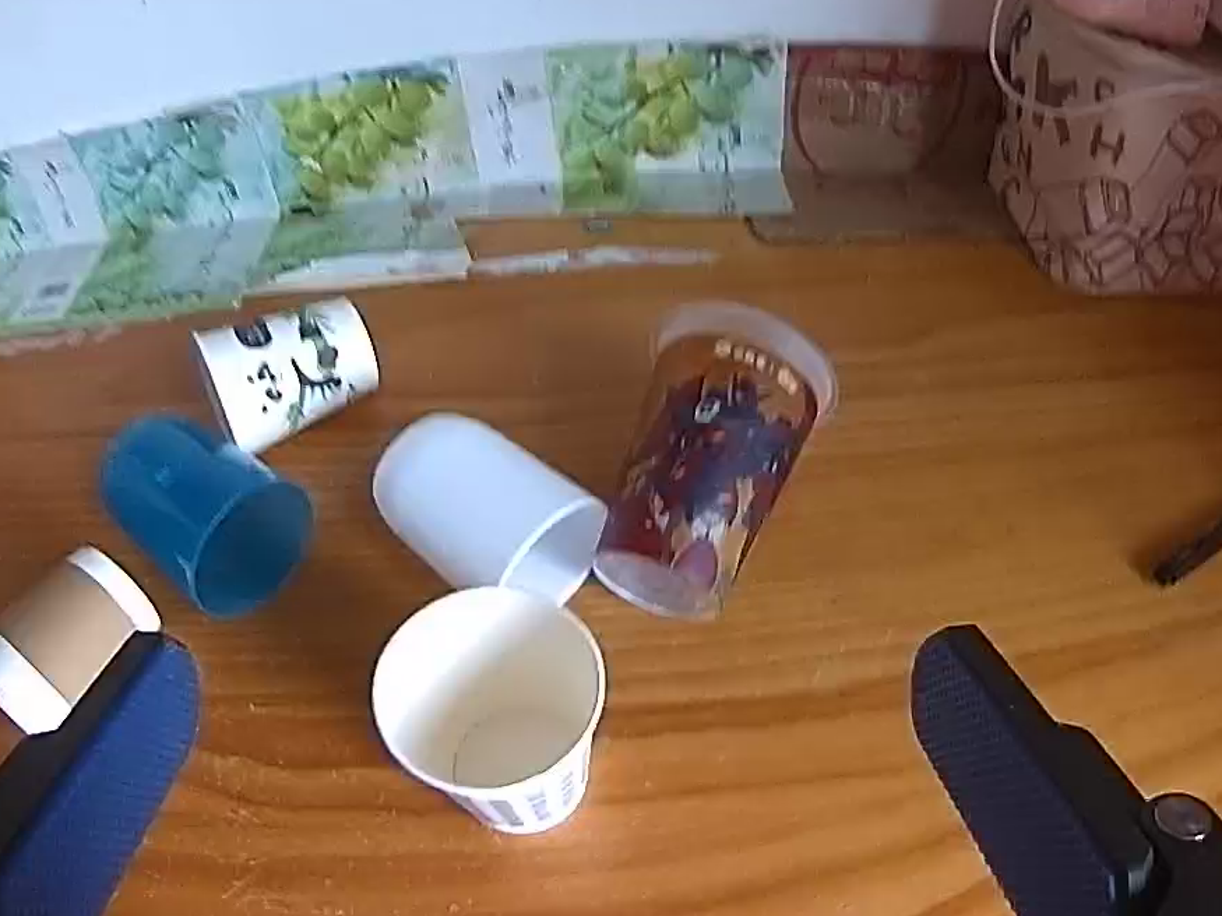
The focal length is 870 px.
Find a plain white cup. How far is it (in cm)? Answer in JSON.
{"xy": [479, 507], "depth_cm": 33.7}
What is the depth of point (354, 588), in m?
0.377
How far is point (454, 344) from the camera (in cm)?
48.5
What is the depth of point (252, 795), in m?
0.307
